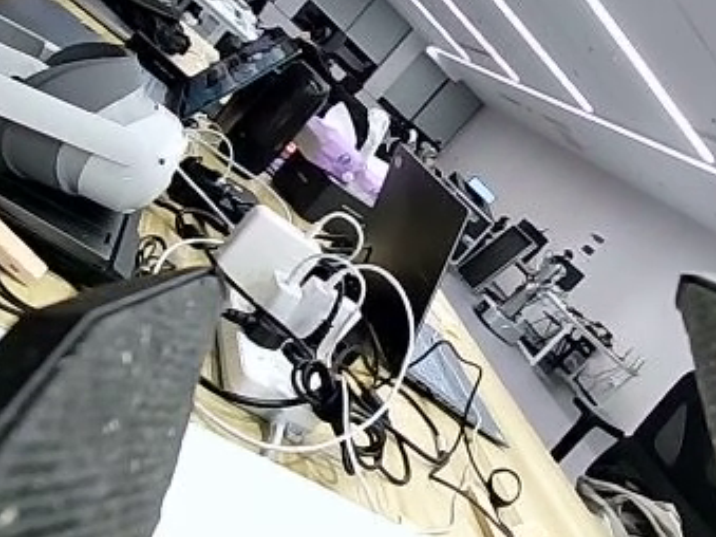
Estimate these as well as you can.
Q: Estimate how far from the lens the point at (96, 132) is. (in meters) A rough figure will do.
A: 0.49 m
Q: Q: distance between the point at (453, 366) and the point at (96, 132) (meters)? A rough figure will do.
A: 0.74 m
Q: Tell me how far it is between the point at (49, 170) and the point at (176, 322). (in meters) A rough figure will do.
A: 0.45 m
